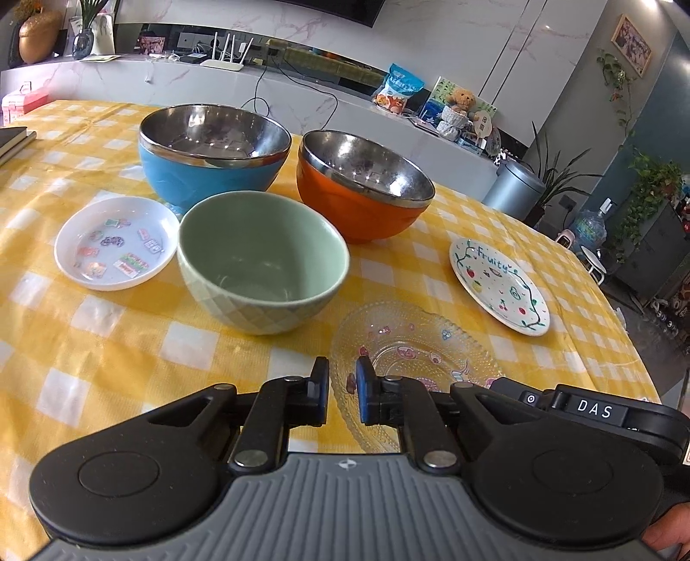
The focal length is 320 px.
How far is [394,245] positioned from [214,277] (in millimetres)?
189

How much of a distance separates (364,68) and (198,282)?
5.537ft

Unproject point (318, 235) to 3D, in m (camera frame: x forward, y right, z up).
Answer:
(0.205, -0.017, 0.034)

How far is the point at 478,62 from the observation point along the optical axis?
4.265ft

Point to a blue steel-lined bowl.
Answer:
(214, 151)

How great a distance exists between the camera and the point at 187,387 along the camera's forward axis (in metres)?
0.15

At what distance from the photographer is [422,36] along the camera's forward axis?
1221 millimetres

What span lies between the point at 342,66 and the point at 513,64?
0.96 meters

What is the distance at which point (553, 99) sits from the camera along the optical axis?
139.9 cm

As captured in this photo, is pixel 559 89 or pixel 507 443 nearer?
pixel 507 443

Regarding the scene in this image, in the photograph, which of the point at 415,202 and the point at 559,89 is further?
the point at 559,89

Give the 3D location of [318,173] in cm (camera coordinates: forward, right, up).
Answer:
(23.1, -2.0, 8.7)

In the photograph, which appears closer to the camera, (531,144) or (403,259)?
(403,259)

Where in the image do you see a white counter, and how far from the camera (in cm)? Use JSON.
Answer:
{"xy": [302, 91], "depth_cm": 122.1}

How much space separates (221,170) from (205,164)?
0.01 m

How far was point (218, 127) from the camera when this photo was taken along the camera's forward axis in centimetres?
25.0

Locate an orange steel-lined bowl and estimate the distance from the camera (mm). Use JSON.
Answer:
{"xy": [362, 190], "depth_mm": 226}

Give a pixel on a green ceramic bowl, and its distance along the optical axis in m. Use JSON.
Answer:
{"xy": [263, 263], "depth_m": 0.213}

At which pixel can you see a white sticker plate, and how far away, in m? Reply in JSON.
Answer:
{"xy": [117, 242], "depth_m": 0.190}

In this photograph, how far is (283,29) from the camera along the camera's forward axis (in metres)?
1.19

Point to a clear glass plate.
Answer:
(414, 354)

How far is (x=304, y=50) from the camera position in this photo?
4.223 feet

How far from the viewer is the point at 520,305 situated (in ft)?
1.07
